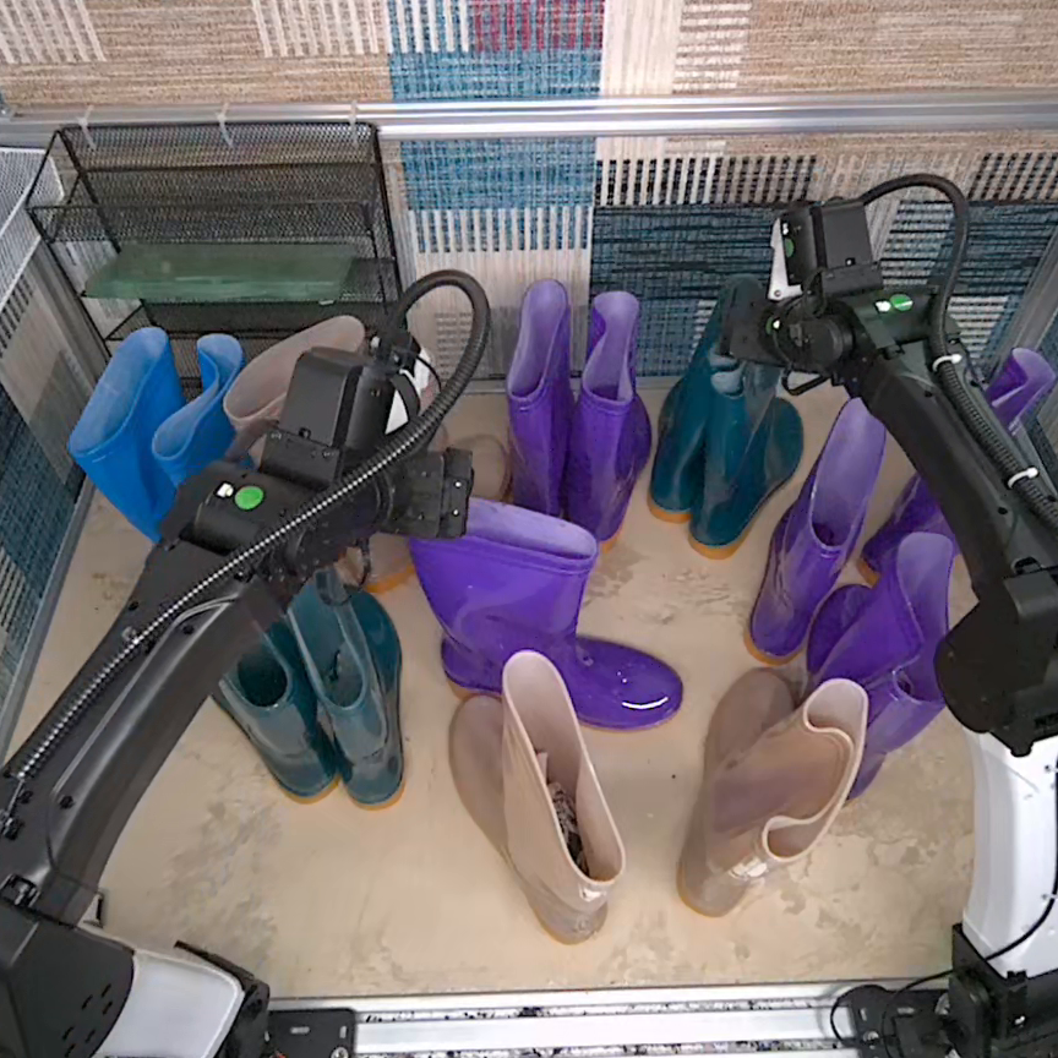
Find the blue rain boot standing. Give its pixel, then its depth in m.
(130, 403), 0.844 m
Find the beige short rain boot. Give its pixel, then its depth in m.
(522, 747), 0.639 m
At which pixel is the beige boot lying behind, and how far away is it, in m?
(805, 752), 0.653 m
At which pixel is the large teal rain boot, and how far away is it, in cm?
(360, 699), 66.3 cm
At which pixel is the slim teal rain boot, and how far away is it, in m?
(277, 705), 0.663 m
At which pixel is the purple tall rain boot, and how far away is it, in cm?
(540, 402), 86.4 cm
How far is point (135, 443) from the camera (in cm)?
83.9
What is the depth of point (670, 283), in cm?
116.5
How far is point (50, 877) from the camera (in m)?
0.405
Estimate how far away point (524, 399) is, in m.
0.861
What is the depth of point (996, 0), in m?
0.891
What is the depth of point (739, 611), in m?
1.011
